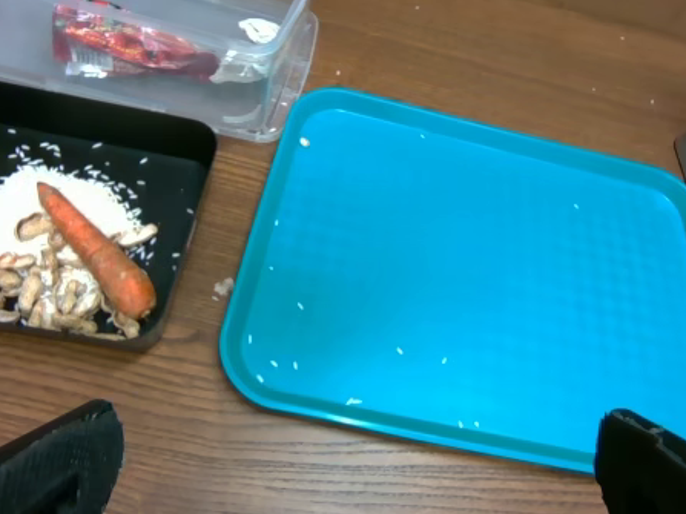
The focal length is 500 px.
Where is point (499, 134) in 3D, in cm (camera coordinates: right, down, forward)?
(15.3, -12.0, 47.8)

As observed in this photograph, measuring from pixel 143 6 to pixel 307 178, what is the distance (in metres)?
0.255

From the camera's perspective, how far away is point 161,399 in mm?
331

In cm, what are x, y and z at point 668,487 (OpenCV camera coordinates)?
(4.9, 3.5, 7.3)

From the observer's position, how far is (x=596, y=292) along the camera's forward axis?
1.382 feet

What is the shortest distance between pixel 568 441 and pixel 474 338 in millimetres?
98

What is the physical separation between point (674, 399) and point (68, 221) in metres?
0.476

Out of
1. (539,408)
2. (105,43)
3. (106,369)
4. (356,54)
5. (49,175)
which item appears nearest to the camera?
(106,369)

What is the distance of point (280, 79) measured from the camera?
0.445 meters

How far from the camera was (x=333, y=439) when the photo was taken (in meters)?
0.335

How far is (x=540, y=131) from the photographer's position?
0.512 m

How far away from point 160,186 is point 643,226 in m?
0.440

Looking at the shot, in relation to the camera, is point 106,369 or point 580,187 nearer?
point 106,369

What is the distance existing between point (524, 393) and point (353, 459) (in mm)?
137

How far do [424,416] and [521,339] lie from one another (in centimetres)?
10.4

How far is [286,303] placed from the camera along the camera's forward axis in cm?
37.3

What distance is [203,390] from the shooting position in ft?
1.108

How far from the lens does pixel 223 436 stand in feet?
1.069

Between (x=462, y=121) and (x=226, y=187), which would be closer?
(x=226, y=187)

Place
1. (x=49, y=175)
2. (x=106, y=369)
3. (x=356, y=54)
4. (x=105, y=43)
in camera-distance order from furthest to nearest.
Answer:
(x=356, y=54), (x=105, y=43), (x=49, y=175), (x=106, y=369)

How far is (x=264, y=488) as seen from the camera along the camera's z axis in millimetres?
315

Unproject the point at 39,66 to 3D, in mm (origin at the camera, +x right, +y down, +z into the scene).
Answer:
(-263, -165, 437)

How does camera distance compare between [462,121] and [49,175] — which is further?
[462,121]
